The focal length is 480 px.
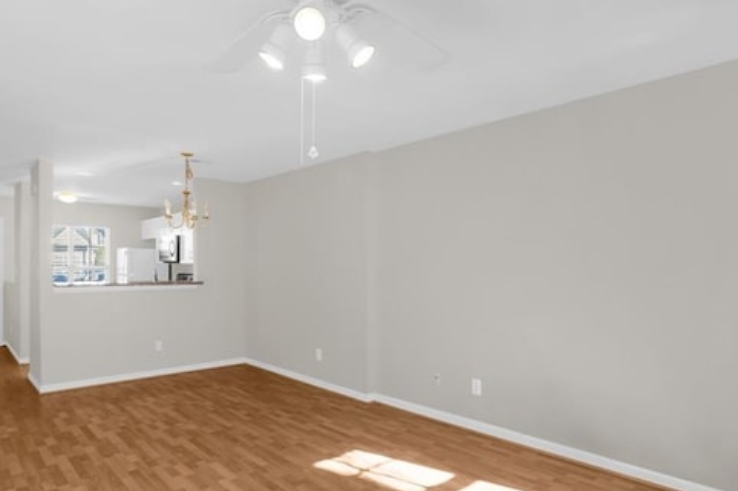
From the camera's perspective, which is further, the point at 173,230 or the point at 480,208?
the point at 173,230

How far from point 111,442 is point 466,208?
3.26 m

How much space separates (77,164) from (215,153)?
5.68 feet

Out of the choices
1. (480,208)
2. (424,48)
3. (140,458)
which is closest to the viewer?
(424,48)

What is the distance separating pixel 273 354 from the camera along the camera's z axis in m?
5.94

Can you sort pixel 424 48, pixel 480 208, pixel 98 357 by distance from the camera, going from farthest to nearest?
pixel 98 357, pixel 480 208, pixel 424 48

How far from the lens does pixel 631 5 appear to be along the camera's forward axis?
211 centimetres

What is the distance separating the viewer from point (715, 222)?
2706mm

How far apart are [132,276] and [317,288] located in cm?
420

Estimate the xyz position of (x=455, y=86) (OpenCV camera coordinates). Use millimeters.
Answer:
(536, -979, 3049)

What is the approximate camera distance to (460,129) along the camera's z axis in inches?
158

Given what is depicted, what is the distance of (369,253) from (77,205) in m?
6.32

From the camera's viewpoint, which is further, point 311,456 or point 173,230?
point 173,230

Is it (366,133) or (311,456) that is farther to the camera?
(366,133)

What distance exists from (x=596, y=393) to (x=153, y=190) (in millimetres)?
6424

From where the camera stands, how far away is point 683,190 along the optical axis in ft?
9.28

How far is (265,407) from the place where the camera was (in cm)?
442

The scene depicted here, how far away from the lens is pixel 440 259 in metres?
4.15

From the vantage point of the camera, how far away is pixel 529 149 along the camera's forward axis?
358cm

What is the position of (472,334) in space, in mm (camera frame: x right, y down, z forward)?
(836, 723, 3876)

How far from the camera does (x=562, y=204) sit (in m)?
3.37

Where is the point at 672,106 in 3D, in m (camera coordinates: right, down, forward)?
(1.79, -0.81, 2.90)

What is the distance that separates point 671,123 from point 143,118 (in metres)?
3.56
